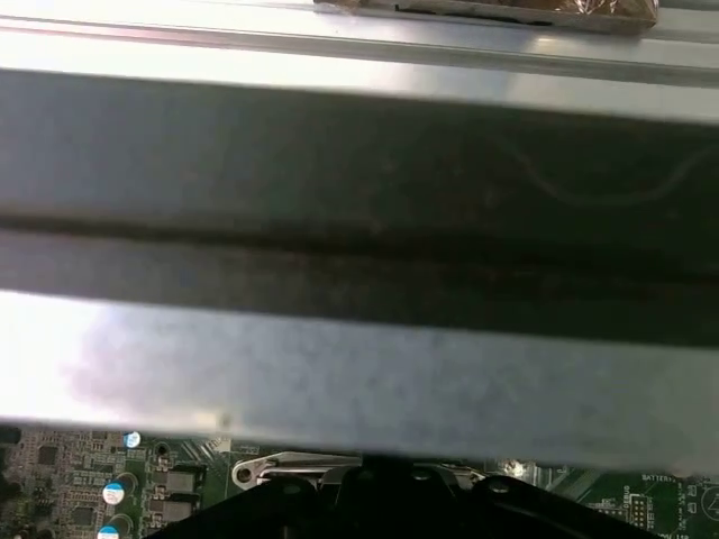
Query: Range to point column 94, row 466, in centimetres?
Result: 16.8 centimetres.
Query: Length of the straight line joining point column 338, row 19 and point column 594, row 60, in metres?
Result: 0.125 metres.
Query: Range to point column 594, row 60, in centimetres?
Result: 21.2 centimetres.
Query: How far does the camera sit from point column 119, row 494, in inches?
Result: 6.3 inches.
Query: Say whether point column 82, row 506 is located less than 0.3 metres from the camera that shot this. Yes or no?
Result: Yes.
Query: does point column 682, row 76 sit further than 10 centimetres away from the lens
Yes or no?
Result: Yes.
